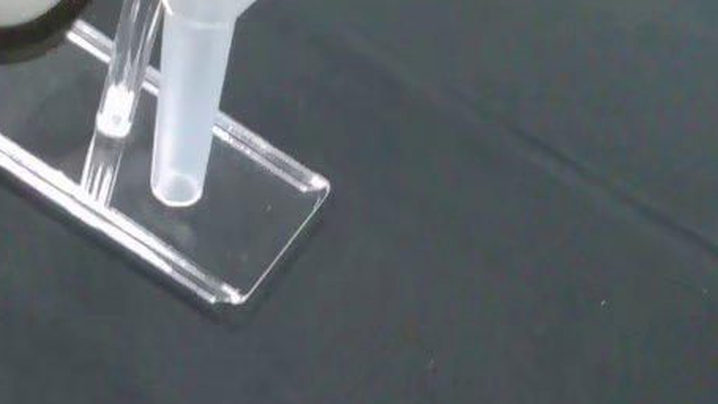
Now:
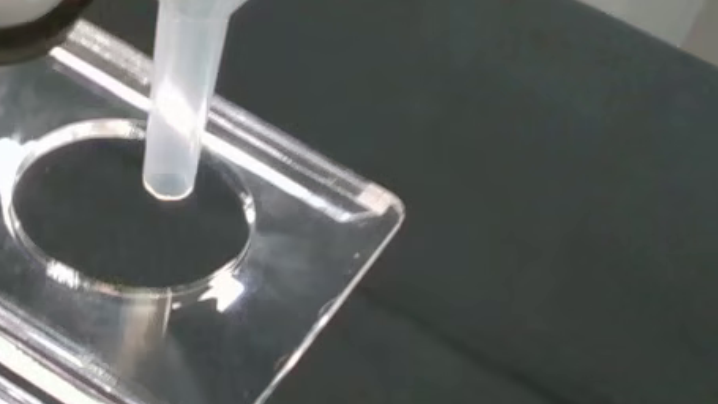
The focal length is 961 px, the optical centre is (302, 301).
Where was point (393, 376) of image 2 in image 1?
[406, 102]
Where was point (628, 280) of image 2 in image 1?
[571, 64]
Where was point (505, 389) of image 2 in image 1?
[485, 120]
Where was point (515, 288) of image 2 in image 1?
[490, 58]
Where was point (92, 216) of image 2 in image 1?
out of view
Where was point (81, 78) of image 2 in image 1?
out of view
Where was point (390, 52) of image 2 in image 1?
out of view
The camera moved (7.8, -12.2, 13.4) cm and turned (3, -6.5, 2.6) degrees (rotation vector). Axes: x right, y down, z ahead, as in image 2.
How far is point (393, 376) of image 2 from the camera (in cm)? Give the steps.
Same point in image 1: (406, 102)
Lens distortion: small
Without the rotation = (406, 102) rotated by (-3, 6.5, -2.6) degrees = (508, 144)
Disparity in y = 144 - 376 = -232 px
Pixels from centre = 144 - 301 = -157 px
Depth = (focal length * move down - pixels from centre * move ahead) / disparity = (961 * (-12.2) - (-157) * 13.4) / (-232) = (-11724.2 - (-2103.8)) / (-232) = -9620.4 / (-232) = 41.5 cm
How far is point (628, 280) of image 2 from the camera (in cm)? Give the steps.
Same point in image 1: (571, 64)
Lens distortion: small
Without the rotation = (571, 64) rotated by (-3, 6.5, -2.6) degrees = (678, 94)
Disparity in y = 94 - 280 = -186 px
Pixels from centre = 94 - 301 = -207 px
Depth = (focal length * move down - pixels from centre * move ahead) / disparity = (961 * (-12.2) - (-207) * 13.4) / (-186) = (-11724.2 - (-2773.8)) / (-186) = -8950.4 / (-186) = 48.1 cm
